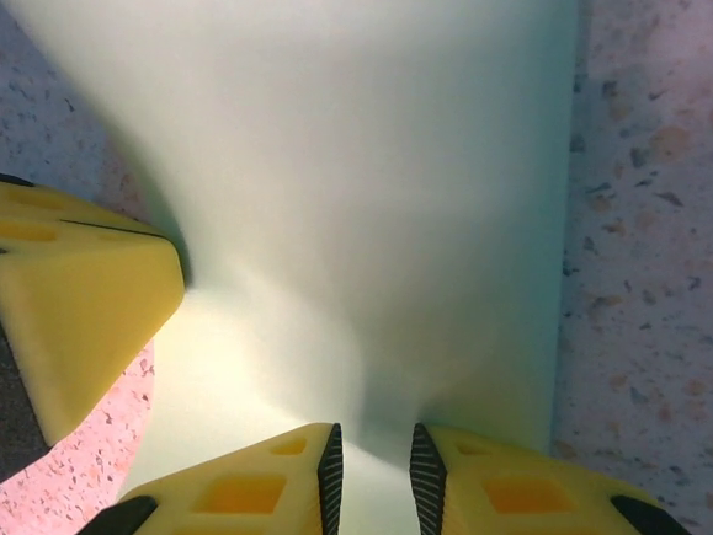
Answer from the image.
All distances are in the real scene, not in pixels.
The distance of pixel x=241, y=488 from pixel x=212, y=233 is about 5.4 centimeters.
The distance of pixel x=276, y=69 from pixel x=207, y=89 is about 1.8 centimeters.
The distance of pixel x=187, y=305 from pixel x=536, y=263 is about 7.8 centimeters.
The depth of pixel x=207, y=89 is 9.6 centimeters.
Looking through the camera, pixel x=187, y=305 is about 11.3 centimeters away.
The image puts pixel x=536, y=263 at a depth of 7.4 centimeters.
